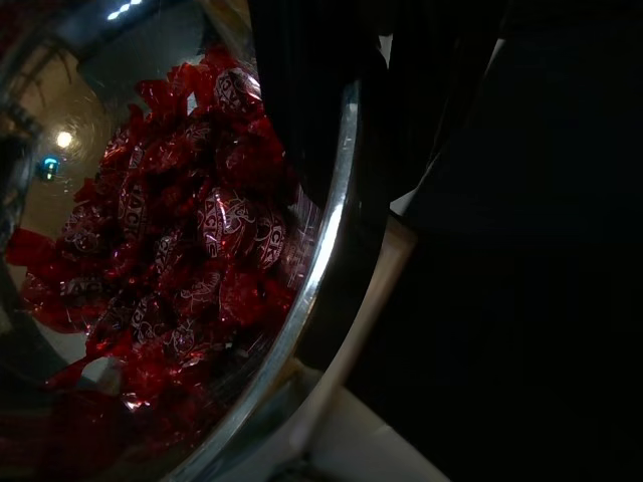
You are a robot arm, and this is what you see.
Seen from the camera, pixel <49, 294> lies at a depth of 17.8 centimetres.
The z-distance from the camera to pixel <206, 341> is 15.6 centimetres.
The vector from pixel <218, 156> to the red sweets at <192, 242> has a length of 4.1 centimetres.
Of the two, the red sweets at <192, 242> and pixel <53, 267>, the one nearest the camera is the red sweets at <192, 242>.
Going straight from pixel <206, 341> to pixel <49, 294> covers 8.0 centimetres.
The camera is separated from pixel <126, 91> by 18.0 centimetres.
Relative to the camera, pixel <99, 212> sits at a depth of 16.4 centimetres.
